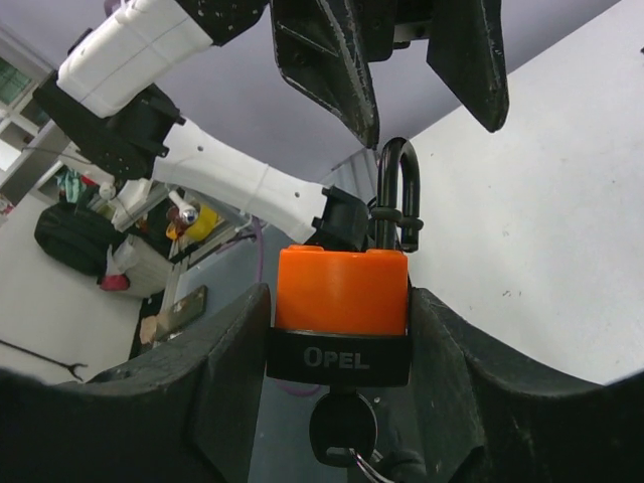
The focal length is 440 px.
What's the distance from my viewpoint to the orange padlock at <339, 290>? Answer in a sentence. The depth is 136 millimetres.
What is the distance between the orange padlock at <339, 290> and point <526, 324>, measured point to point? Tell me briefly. Approximately 390 millimetres.
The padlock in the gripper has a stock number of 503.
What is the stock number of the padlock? 503
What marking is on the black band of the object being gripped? The word OPEL
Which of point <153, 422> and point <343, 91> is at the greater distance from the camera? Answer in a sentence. The more distant is point <343, 91>.
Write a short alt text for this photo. A gripper holds an orange and black padlock beside a white and black robot arm in a cluttered room.
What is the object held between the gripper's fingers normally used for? It is used to lock things such as doors, lockers or gates so that others can't open them.
